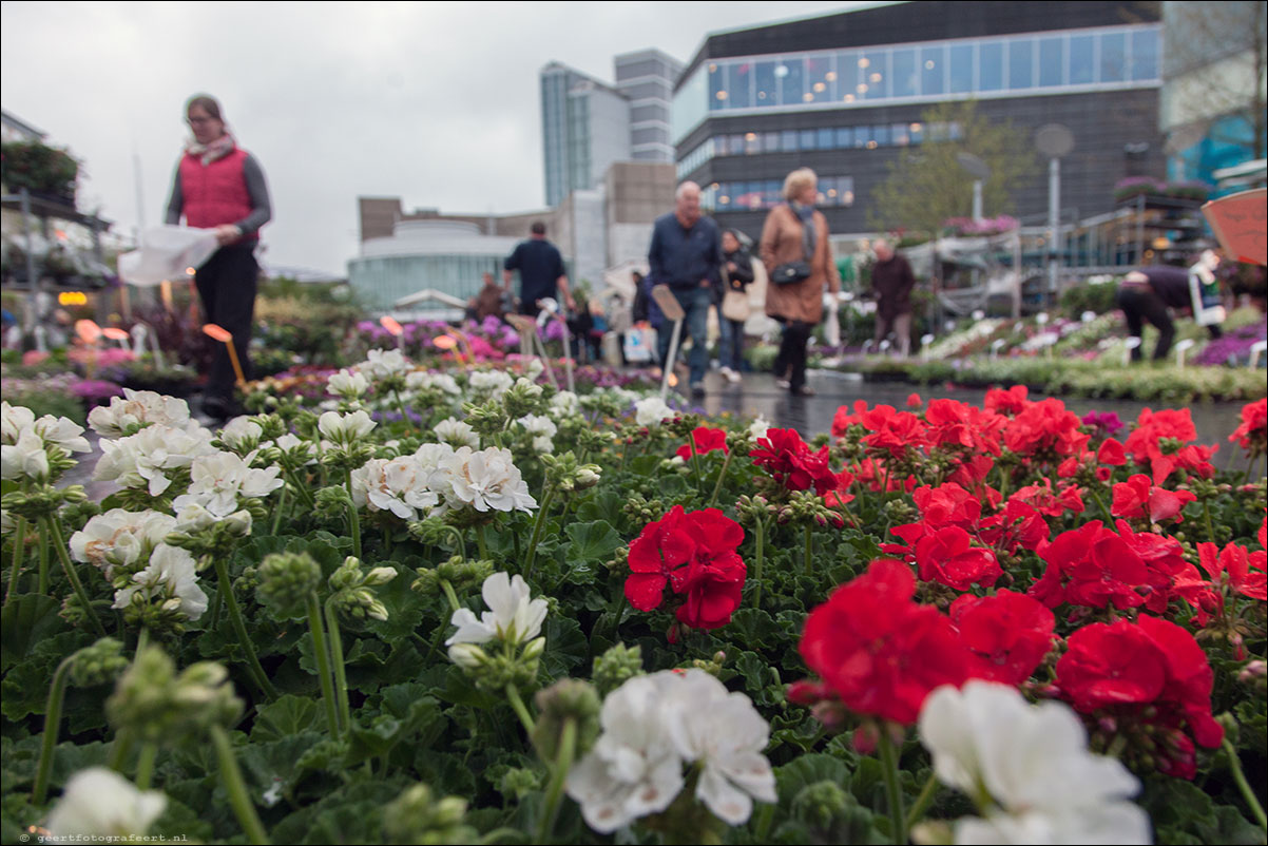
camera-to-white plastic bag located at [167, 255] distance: 4.70 m.
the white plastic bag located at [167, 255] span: 0.49 m.
